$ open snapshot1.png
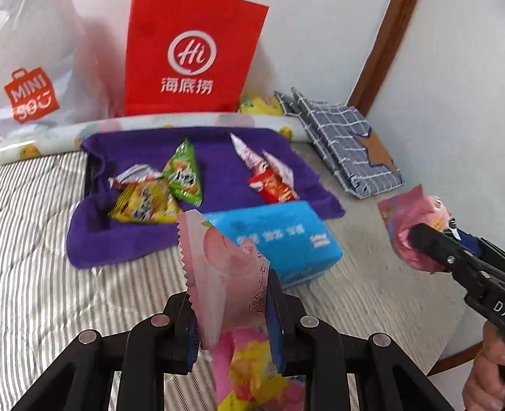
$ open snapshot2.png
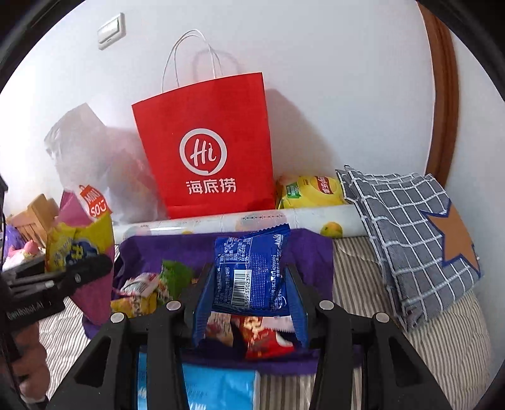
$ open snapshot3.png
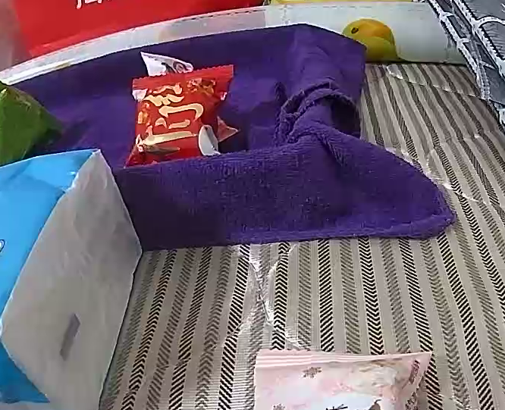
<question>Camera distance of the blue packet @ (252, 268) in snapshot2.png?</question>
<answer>10.8 cm</answer>
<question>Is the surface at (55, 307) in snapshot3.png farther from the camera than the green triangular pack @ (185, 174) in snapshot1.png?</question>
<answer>No</answer>
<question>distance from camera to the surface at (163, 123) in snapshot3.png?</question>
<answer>22.5 cm</answer>
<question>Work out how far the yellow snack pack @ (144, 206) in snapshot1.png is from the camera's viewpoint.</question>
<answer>23.5 cm</answer>
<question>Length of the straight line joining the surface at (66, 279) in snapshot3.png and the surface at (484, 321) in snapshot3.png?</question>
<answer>13.6 cm</answer>
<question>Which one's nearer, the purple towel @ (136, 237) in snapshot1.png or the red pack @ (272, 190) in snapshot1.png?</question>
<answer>The purple towel</answer>
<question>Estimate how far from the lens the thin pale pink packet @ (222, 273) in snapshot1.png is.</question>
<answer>9.9 cm</answer>
